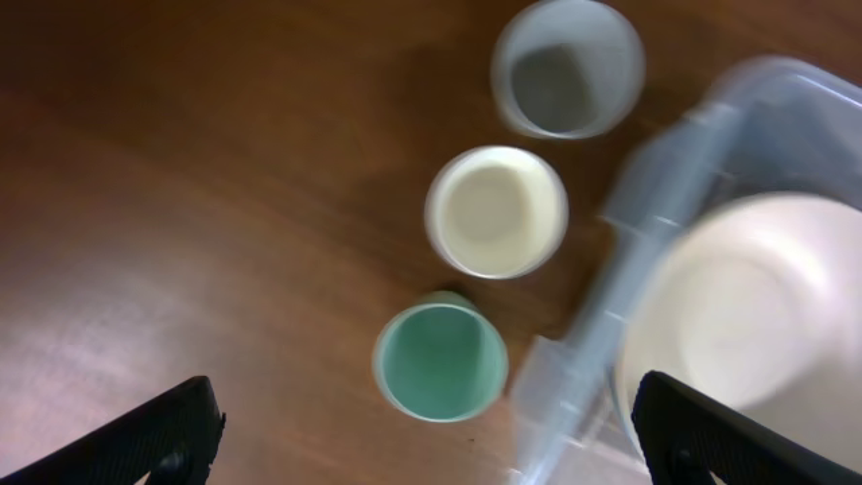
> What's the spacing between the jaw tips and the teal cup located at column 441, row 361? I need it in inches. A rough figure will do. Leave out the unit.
9
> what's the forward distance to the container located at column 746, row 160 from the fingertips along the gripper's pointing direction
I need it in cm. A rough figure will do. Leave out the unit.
25
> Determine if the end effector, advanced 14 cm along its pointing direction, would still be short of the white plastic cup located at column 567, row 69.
yes
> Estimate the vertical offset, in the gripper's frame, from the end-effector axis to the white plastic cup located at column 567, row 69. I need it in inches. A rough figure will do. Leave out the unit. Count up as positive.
2
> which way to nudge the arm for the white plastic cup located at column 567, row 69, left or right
right
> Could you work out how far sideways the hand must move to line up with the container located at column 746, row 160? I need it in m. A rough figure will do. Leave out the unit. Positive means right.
0.24
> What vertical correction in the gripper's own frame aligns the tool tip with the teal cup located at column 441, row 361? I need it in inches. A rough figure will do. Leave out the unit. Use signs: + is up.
-6
